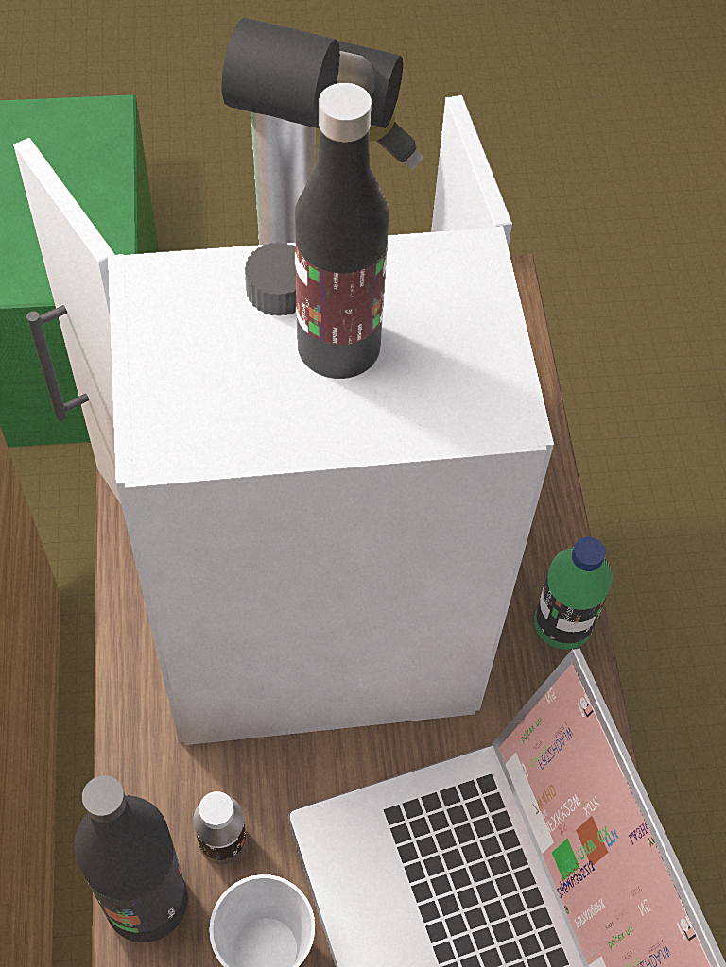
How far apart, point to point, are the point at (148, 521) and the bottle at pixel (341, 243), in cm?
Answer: 24.9
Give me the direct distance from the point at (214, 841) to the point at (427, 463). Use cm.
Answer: 46.9
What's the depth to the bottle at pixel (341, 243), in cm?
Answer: 83.9
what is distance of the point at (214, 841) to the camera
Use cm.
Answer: 120.9
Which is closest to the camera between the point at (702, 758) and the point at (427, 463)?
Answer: point at (427, 463)
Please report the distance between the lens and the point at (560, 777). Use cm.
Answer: 121.7
